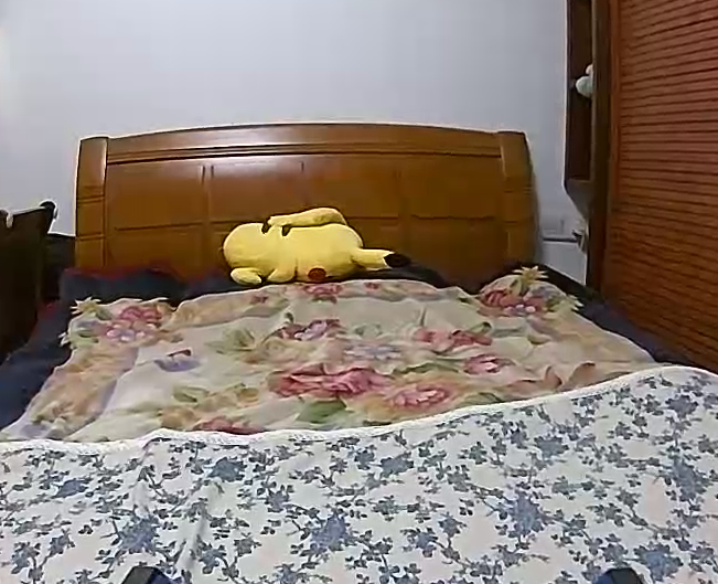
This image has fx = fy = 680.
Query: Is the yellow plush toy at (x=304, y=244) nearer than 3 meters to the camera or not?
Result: Yes.
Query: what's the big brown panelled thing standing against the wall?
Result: it's the wooden headboard of a bed.
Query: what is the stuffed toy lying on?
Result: the bed
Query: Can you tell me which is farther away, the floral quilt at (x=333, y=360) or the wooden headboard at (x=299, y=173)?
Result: The wooden headboard.
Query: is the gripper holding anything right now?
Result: no, it doesn't look like it
